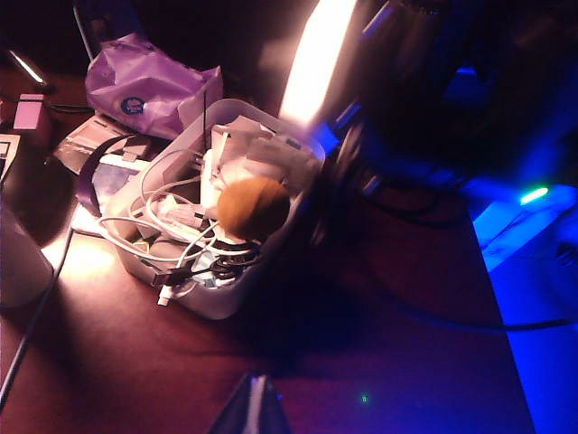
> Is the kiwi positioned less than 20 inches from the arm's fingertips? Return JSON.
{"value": true}
